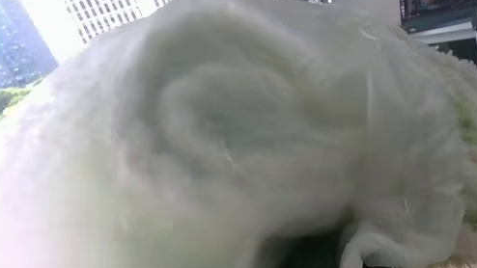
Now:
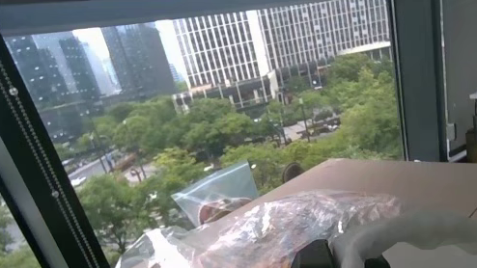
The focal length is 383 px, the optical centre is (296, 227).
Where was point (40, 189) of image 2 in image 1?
out of view
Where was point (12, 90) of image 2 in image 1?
out of view
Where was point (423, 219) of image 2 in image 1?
moved
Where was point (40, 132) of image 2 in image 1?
out of view
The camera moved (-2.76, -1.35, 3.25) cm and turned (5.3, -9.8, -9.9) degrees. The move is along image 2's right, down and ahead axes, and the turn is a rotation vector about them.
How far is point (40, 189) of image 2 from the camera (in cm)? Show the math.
In image 1: out of view, so can't triangulate
Estimated depth ≈ 85.4 cm
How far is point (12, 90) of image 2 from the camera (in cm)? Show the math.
In image 1: out of view, so can't triangulate
Estimated depth ≈ 75.6 cm
